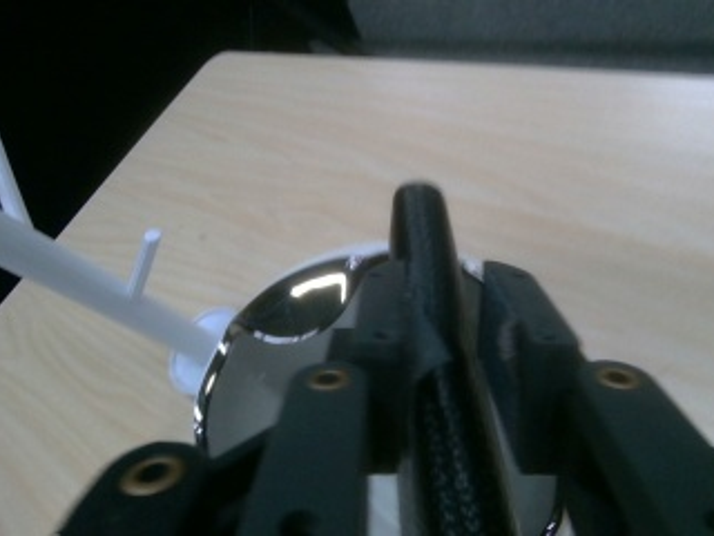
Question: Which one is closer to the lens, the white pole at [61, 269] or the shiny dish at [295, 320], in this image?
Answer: Closer: the shiny dish

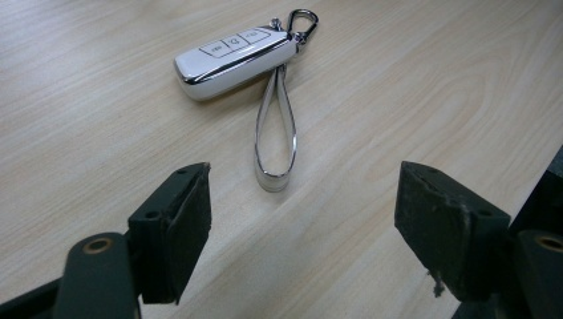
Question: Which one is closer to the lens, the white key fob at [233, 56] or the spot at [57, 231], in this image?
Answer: Closer: the spot at [57, 231]

